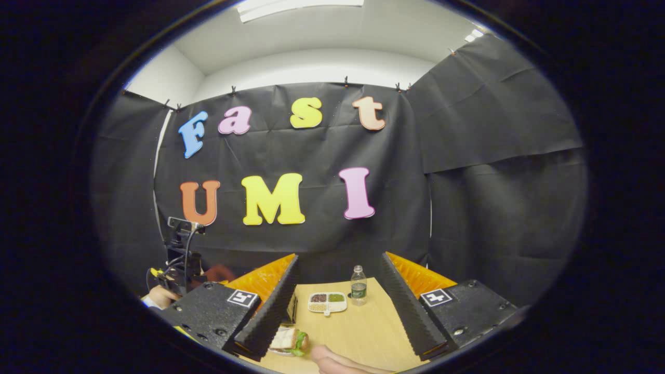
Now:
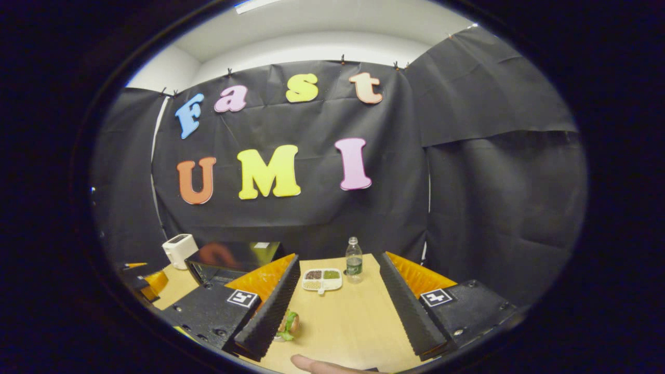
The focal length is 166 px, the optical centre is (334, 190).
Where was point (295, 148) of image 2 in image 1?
[299, 177]
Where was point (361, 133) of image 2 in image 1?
[364, 161]
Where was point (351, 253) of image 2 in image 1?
[356, 279]
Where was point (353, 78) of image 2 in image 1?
[356, 102]
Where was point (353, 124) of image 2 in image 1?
[357, 152]
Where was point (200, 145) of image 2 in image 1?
[204, 167]
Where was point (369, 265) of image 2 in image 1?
[373, 289]
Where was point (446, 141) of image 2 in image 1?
[448, 167]
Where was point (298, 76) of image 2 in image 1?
[302, 99]
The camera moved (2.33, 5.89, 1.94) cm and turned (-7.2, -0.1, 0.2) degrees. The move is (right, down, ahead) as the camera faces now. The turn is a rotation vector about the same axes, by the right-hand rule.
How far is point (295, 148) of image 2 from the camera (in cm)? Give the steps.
In image 1: (299, 177)
Lens distortion: too large to triangulate
Depth by eye ≈ 87.7 cm
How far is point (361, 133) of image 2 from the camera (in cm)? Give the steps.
In image 1: (364, 161)
Lens distortion: too large to triangulate
Depth by eye ≈ 88.1 cm
